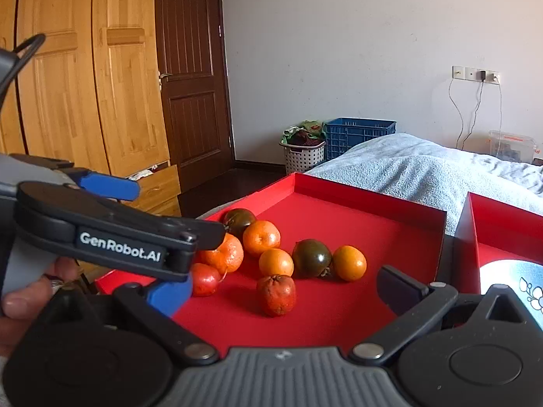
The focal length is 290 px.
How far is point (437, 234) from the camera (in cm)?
34.6
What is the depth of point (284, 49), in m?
2.18
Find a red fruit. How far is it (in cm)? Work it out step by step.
Location: (275, 294)
Endpoints: (262, 297), (296, 292)
Apparent span = √((296 - 262)² + (297 - 292)²) = 34 px
Physical span ≈ 2.8 cm
Distance from the camera = focal length × physical span / apparent span = 290 × 2.8 / 34 = 23.9 cm
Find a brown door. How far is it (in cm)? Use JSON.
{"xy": [194, 74], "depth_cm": 222.5}
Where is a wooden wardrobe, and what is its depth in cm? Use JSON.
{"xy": [66, 94], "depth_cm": 96.1}
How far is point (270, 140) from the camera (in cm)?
256.8
